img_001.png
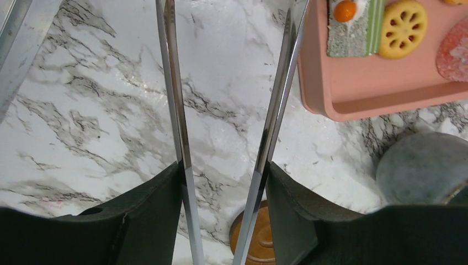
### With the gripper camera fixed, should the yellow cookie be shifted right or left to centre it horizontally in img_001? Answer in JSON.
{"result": "left"}

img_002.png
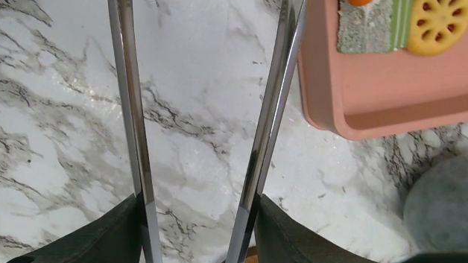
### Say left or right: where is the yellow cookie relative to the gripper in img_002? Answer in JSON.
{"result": "right"}

